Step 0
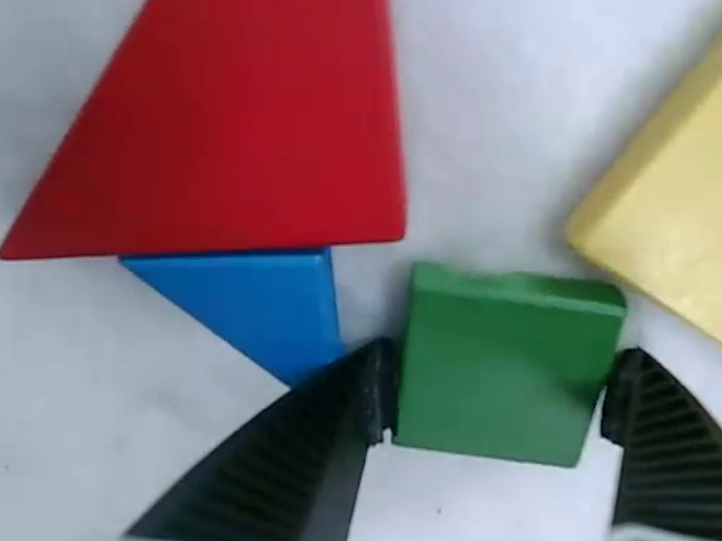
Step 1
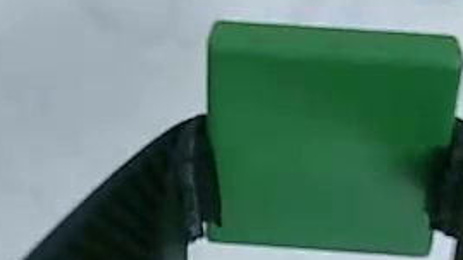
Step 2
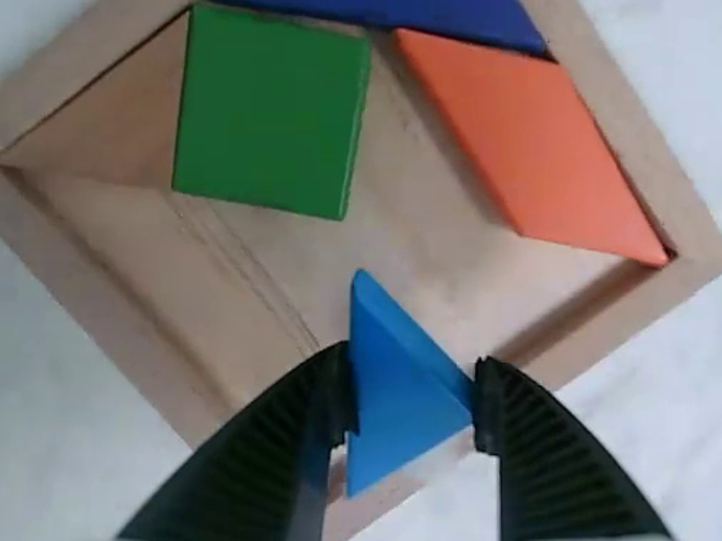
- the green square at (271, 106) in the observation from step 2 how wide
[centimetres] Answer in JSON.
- {"estimate_cm": 3}
